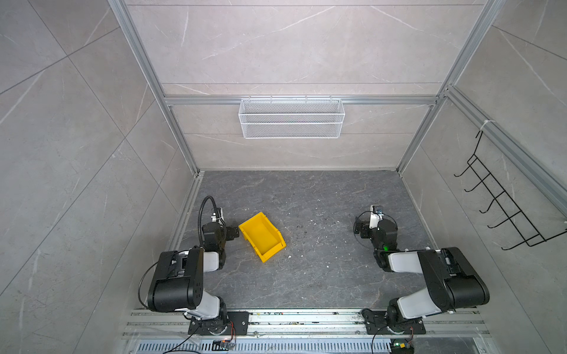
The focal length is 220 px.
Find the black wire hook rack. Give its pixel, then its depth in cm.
(530, 236), 59.5 cm
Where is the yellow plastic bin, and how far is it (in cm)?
(268, 241), 95.9 cm
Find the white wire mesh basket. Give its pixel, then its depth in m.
(256, 121), 0.904 m
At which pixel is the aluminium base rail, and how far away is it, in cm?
(148, 331), 73.4 cm
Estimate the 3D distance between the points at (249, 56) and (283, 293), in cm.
91.0
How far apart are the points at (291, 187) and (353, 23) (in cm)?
73.0
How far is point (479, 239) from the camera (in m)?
0.774
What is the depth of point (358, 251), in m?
0.930
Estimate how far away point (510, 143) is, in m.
0.643
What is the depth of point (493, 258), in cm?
72.7
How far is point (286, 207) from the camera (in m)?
1.075
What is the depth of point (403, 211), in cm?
106.1
